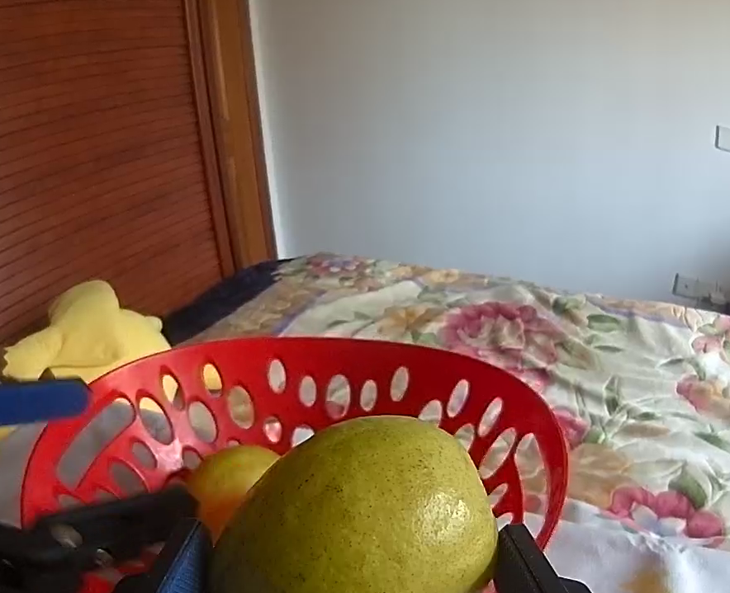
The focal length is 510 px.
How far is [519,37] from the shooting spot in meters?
1.648

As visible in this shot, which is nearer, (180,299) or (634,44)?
(180,299)

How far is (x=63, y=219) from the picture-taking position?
2.792 feet

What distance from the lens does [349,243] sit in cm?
233.6

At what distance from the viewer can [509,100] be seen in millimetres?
1770

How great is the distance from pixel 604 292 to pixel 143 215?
65.96 inches

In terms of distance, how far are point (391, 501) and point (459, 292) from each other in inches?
46.59

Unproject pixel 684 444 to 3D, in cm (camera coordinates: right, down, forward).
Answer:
(52.6, 21.6, 69.0)

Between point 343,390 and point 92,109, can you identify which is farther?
point 92,109

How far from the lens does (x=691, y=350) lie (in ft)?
3.093

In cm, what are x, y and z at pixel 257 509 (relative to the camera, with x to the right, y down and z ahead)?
(-2.2, 4.2, 9.4)

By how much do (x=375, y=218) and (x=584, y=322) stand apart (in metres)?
1.293

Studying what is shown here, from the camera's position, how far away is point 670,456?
26.33 inches

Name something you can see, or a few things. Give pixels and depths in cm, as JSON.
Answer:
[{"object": "big green-yellow lemon-shaped fruit", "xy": [357, 547], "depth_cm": 8.5}]

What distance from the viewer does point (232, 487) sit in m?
0.237

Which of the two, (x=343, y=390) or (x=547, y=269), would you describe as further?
(x=547, y=269)

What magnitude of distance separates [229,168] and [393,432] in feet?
4.210

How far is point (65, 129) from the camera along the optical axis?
821 mm
